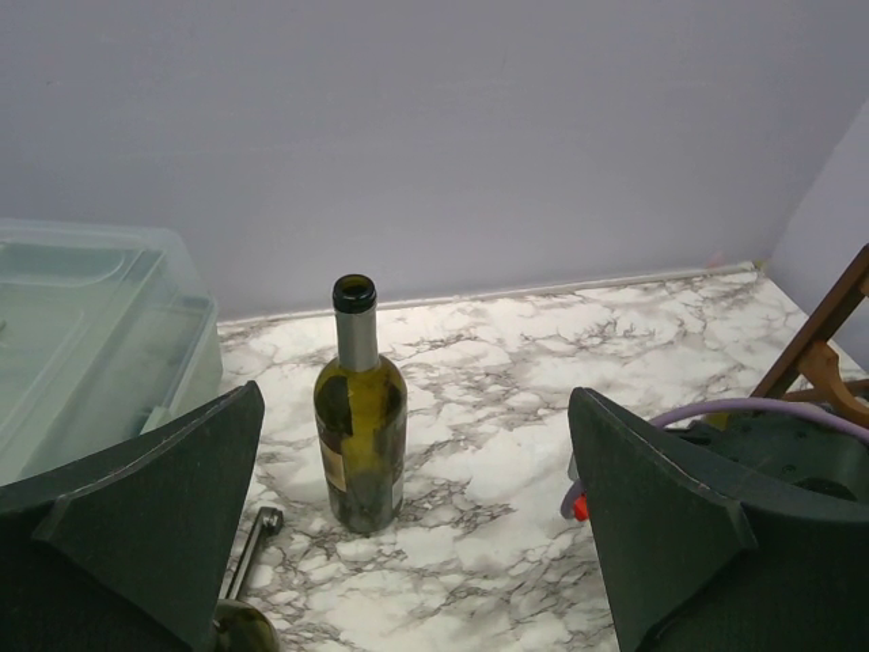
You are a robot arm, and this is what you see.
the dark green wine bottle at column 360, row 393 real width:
7 cm
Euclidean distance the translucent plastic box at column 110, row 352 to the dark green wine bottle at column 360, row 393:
20 cm
